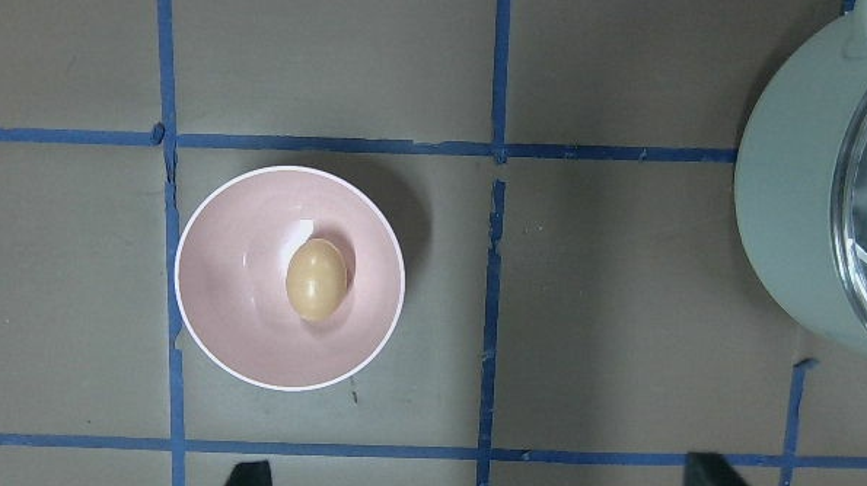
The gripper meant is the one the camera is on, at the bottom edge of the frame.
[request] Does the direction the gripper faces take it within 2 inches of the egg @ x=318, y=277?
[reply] No
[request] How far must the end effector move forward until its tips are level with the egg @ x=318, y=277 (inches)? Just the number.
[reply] 12.2
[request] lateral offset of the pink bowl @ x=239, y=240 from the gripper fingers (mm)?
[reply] 145 left
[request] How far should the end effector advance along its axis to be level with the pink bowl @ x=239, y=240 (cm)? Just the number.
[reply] 33.4
